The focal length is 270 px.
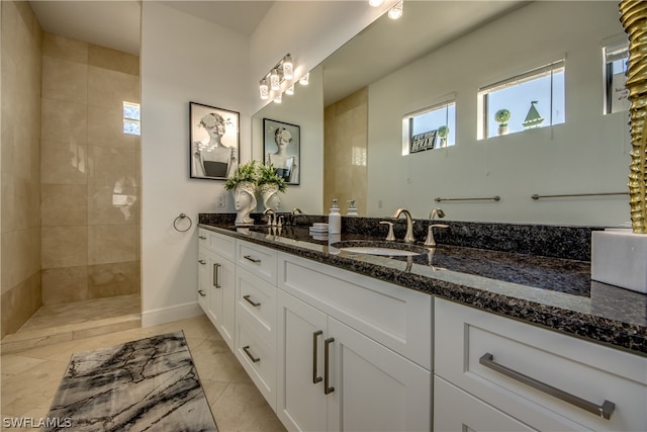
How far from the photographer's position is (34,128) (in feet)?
7.96

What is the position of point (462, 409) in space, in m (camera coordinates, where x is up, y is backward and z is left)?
(-0.35, -0.48, -0.25)

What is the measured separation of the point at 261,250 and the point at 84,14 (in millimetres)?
2973

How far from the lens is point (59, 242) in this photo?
270 cm

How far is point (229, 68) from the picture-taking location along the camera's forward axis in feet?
8.71

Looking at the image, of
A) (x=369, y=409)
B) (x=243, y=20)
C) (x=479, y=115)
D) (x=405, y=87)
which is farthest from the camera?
(x=243, y=20)

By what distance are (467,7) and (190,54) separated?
91.4 inches

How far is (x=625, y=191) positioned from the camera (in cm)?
73

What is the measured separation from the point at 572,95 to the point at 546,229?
425 mm

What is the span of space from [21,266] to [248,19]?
287 cm

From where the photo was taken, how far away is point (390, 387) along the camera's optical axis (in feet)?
2.06

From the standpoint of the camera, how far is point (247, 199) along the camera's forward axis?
234 cm

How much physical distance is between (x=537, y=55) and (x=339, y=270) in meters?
0.99

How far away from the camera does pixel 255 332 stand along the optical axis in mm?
1269

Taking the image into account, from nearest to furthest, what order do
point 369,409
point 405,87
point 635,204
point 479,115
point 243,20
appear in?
point 635,204
point 369,409
point 479,115
point 405,87
point 243,20

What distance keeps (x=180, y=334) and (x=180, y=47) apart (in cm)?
245

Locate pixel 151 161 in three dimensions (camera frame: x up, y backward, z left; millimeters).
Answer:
(456, -2244, 1439)

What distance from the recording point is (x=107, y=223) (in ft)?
9.61

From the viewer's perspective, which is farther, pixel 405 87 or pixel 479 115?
pixel 405 87

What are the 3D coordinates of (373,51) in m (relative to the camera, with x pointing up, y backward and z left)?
(0.90, -1.47, -0.27)

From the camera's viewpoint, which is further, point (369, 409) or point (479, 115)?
point (479, 115)

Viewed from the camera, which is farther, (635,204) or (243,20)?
(243,20)

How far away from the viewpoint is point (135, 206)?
3.07 metres
